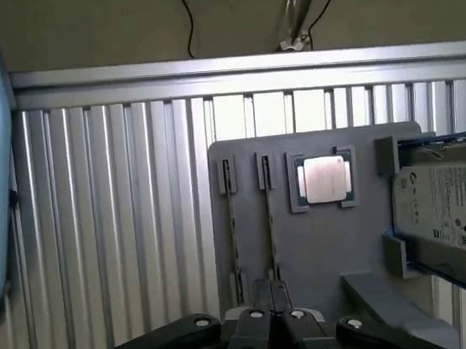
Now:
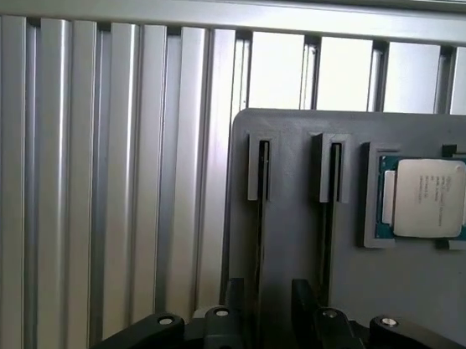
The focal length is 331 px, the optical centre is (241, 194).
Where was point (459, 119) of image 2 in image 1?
[336, 131]
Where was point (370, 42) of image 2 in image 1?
[281, 92]
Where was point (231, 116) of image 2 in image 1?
[207, 149]
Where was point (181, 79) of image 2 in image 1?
[175, 130]
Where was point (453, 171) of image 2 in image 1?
[336, 162]
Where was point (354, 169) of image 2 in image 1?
[281, 168]
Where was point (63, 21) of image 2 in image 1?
[103, 106]
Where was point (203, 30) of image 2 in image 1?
[184, 100]
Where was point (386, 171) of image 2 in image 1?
[298, 167]
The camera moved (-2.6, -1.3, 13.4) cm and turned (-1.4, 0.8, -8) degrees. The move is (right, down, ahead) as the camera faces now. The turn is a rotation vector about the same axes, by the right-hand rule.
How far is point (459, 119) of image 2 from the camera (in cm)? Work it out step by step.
Same point in image 1: (336, 131)
Lens distortion: small
Corrected for the turn = (336, 131) rotated by (1.4, -0.8, 8) degrees = (340, 136)
Disparity in x = 340 - 459 = -119 px
Pixels from centre = 340 - 241 = 99 px
Depth = (focal length * move right - pixels from centre * move ahead) / disparity = (331 * (-2.6) - 99 * 13.4) / (-119) = (-860.6 - 1326.6) / (-119) = -2187.2 / (-119) = 18.4 cm
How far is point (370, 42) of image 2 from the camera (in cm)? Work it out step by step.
Same point in image 1: (281, 92)
Lens distortion: small
Corrected for the turn = (281, 92) rotated by (1.4, -0.8, 8) degrees = (291, 90)
Disparity in x = 291 - 370 = -79 px
Pixels from centre = 291 - 241 = 50 px
Depth = (focal length * move right - pixels from centre * move ahead) / disparity = (331 * (-2.6) - 50 * 13.4) / (-79) = (-860.6 - 670) / (-79) = -1530.6 / (-79) = 19.4 cm
